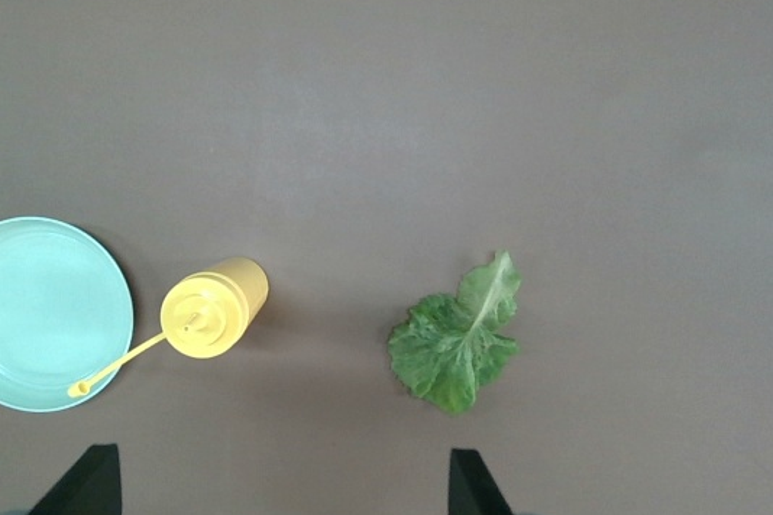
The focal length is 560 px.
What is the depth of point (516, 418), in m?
0.589
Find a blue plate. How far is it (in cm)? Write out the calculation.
Pixel: (36, 314)
Opposite edges: (34, 217), (34, 411)
Span in the image = 411 - 217 = 194 px
Actual span ≈ 19.8 cm
Depth = focal length * actual span / span in the image = 560 * 19.8 / 194 = 57.2 cm
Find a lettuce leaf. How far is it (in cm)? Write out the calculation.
Pixel: (448, 350)
Opposite edges: (411, 390), (517, 274)
Span in the image = sqrt((517 - 411)^2 + (390 - 274)^2) = 157 px
Actual span ≈ 16.1 cm
Depth = focal length * actual span / span in the image = 560 * 16.1 / 157 = 57.4 cm
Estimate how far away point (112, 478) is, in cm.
14.5
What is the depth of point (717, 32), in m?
0.551
